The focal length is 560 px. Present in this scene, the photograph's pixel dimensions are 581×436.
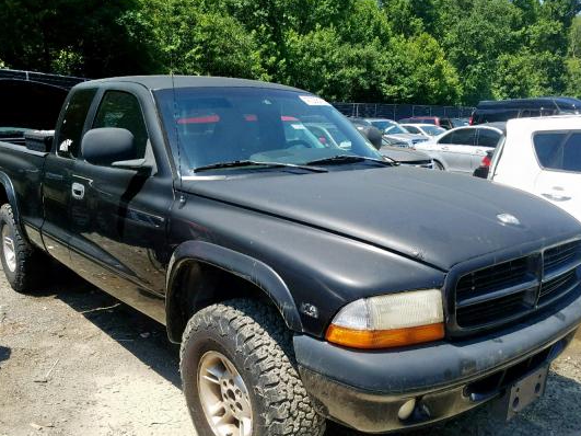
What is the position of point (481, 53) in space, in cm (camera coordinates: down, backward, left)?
(-1505, -5154, -1748)

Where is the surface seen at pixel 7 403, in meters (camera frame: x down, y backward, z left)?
(1.12, -3.34, 1.71)

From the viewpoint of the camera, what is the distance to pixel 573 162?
507 centimetres

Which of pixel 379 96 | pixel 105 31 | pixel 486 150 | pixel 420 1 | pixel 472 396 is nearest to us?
pixel 472 396

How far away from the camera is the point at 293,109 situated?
3.71 m

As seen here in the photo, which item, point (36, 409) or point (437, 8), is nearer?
point (36, 409)

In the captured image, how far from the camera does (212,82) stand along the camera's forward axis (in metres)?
3.62

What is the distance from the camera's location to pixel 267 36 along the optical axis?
3032cm

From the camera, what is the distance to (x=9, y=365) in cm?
383

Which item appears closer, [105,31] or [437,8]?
[105,31]

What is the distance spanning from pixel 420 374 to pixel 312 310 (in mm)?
459

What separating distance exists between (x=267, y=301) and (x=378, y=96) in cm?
3755

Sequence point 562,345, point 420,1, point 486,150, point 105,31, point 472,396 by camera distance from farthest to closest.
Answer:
point 420,1
point 105,31
point 486,150
point 562,345
point 472,396

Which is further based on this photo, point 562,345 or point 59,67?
point 59,67

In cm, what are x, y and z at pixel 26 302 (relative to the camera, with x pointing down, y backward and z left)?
(77, -502, 239)

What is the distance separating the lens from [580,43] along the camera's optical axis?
6997 centimetres

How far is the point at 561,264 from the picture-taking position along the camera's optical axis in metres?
2.78

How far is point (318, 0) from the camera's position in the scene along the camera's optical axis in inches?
1543

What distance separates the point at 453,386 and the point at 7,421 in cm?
251

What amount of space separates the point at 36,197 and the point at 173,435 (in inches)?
93.0

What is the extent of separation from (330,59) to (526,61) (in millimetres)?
27429

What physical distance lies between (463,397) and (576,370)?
2157mm

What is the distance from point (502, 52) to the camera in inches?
2169
